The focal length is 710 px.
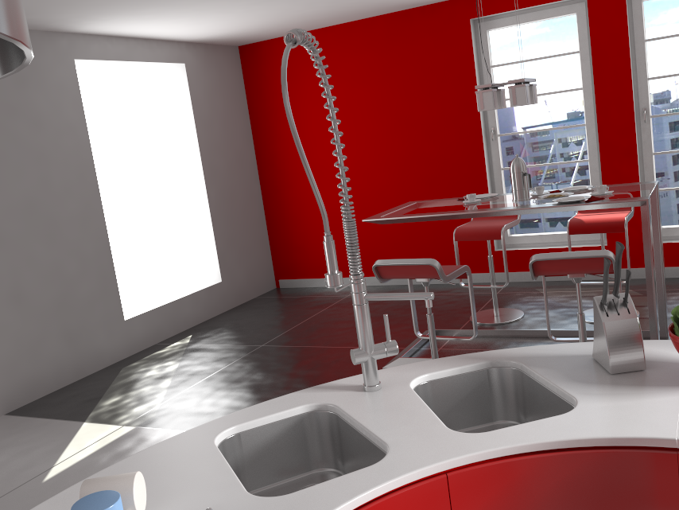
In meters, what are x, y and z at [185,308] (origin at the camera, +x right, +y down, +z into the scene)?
(-1.40, 0.49, 6.50)

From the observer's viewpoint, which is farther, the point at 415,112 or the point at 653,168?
the point at 415,112

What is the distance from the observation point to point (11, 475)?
3.86 metres

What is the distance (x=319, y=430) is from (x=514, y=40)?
5183 millimetres

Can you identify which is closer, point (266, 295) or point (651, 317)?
point (651, 317)

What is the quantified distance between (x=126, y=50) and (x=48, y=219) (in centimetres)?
168

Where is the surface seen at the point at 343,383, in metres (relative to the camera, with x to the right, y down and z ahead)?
(0.01, 0.35, 1.94)

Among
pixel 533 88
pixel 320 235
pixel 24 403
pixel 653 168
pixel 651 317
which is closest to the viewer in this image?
pixel 651 317

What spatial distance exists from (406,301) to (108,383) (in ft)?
8.58

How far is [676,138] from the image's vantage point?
18.8ft

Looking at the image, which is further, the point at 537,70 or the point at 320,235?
the point at 320,235

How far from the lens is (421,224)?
6.82 meters

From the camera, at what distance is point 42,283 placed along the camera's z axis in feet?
17.0

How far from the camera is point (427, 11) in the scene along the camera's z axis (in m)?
6.35

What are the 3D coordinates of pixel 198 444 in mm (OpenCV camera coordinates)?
(-332, 445, 1680)

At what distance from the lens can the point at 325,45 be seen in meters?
6.89

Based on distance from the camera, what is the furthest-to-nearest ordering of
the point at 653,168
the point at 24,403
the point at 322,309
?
1. the point at 322,309
2. the point at 653,168
3. the point at 24,403

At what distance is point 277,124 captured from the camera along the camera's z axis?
7.34 meters

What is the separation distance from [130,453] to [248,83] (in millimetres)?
4524

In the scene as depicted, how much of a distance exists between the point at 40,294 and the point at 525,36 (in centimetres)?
448

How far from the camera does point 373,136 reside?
6864 mm

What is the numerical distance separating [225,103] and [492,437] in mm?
6143

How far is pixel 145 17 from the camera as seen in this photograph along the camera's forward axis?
5284 mm
